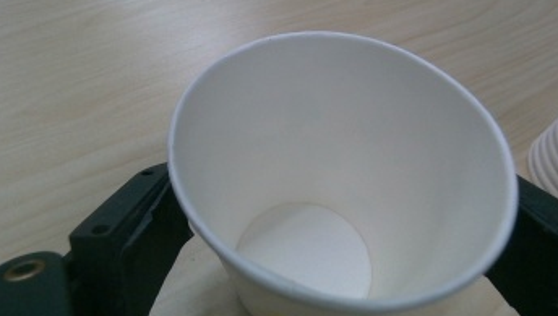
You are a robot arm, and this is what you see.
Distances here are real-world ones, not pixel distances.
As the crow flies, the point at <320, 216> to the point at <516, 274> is 8 centimetres.
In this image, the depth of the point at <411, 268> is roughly 9 centimetres.
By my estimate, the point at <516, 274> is 7 centimetres from the camera.
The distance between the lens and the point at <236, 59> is 9 centimetres.
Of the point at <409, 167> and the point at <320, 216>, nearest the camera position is the point at <409, 167>.
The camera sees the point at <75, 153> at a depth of 17 centimetres.
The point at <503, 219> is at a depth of 6 centimetres.
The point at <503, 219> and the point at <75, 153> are 17 centimetres apart.
